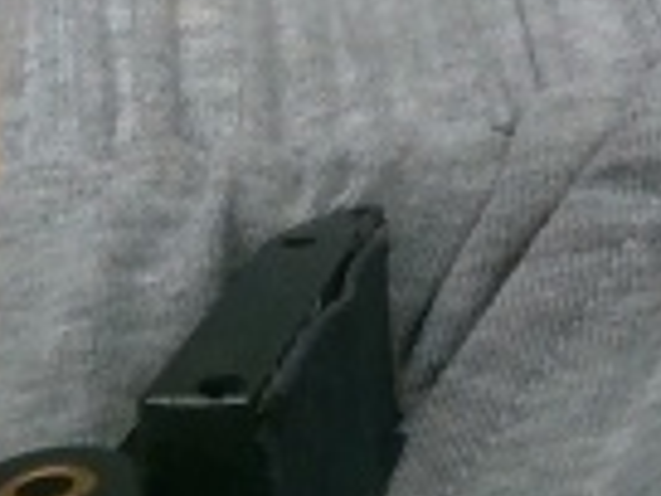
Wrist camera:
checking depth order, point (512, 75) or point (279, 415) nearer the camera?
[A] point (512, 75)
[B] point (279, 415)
B

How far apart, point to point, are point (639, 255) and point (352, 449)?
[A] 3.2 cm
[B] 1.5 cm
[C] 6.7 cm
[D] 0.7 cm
A

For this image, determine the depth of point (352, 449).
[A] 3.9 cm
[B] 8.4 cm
B

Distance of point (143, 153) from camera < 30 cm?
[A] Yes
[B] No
A

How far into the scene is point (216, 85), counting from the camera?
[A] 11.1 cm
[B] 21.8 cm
A

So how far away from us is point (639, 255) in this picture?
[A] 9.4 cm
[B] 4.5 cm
A

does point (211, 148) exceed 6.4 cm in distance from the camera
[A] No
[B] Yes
B

